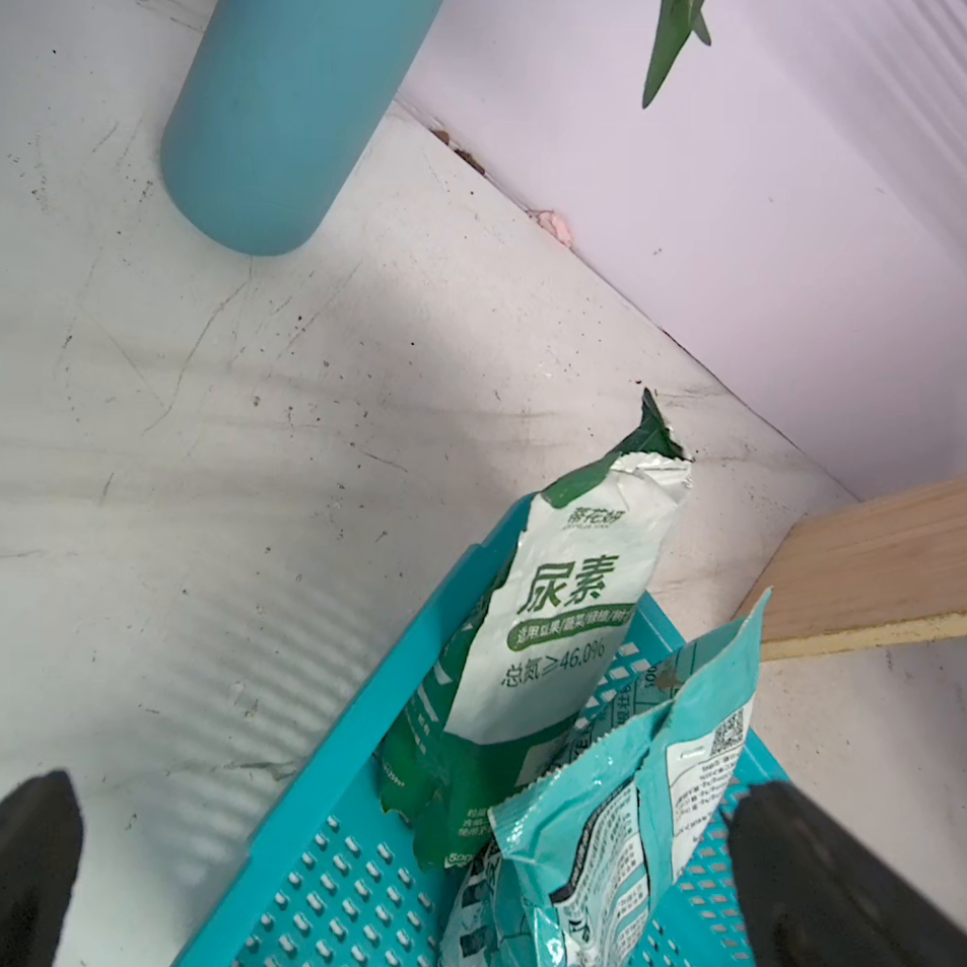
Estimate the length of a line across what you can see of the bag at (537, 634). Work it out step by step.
Actual size ≈ 20.8 cm
Opposite edges: (414, 837), (666, 426)
Apparent size = √((666 - 414)² + (837 - 426)²) = 482 px
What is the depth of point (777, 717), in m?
0.531
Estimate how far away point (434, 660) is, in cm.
26.3
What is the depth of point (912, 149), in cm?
45.6
